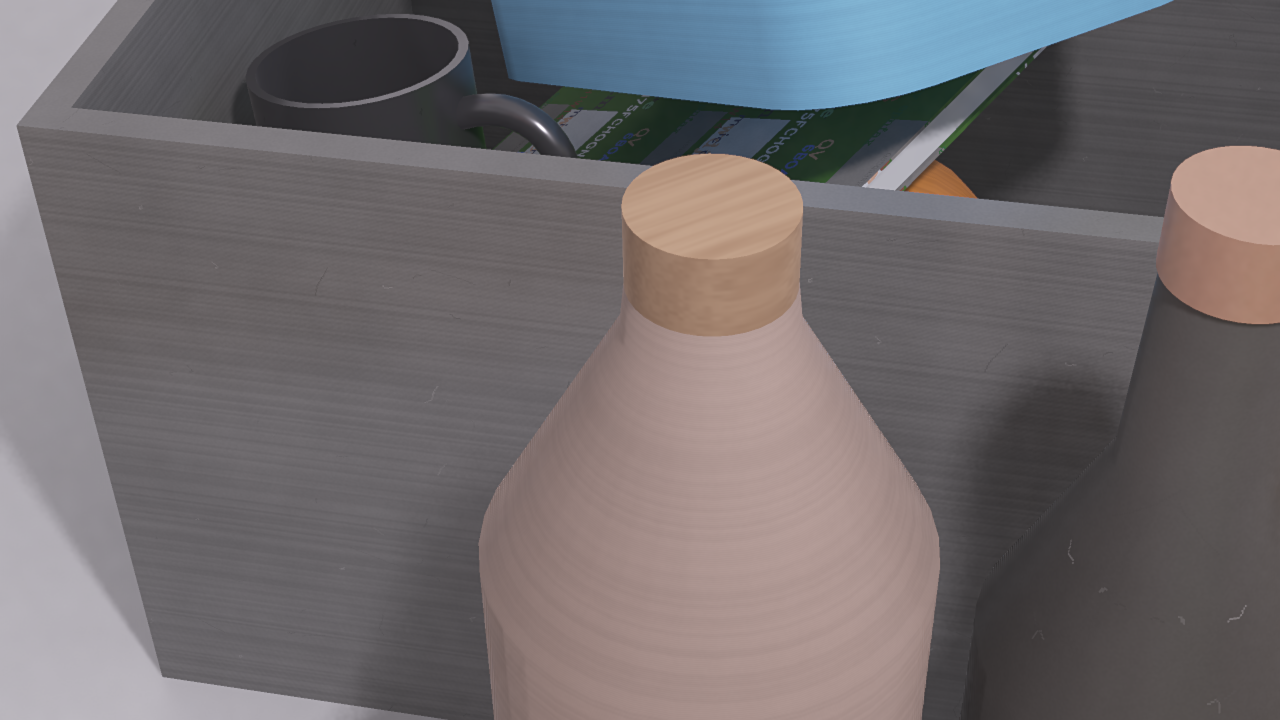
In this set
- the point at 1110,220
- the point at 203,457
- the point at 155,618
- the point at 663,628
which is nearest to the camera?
the point at 663,628

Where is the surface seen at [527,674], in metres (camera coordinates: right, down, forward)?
(-0.020, 0.057, 0.350)

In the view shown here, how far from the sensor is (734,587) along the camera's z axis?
329 millimetres

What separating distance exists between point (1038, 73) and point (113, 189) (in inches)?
15.59

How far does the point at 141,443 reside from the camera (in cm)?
57.5

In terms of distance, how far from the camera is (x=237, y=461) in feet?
1.877

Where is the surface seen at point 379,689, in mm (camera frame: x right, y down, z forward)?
(-85, 108, 629)

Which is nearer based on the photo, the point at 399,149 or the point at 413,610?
the point at 399,149

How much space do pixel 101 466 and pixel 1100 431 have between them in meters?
0.396

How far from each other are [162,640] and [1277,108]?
465mm

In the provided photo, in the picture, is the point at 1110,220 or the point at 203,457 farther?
the point at 203,457

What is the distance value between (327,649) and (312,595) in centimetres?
2.5

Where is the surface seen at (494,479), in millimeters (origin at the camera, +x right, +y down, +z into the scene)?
(-42, 35, 555)

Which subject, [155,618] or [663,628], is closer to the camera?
[663,628]

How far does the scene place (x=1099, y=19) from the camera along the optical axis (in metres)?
0.520

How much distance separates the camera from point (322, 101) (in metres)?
0.627

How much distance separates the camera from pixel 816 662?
33.6 centimetres

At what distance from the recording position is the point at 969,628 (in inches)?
21.89

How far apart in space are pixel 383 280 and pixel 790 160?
142 millimetres

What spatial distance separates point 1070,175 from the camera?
2.596ft

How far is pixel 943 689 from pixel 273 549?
0.209 m

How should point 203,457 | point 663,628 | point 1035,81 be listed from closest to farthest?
point 663,628 → point 203,457 → point 1035,81

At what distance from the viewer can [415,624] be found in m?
0.604
